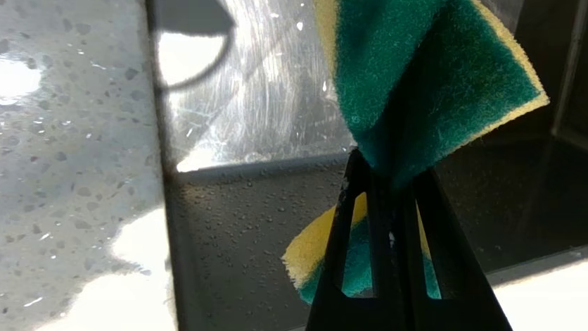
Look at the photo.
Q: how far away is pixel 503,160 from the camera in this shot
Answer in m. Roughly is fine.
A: About 0.47 meters.
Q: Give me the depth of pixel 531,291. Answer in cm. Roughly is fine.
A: About 30 centimeters.
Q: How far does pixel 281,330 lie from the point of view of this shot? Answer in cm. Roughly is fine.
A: About 25 centimeters.
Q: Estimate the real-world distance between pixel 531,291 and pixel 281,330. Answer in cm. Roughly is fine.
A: About 18 centimeters.
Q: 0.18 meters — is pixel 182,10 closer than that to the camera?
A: No.
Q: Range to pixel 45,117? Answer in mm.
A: About 162 millimeters.
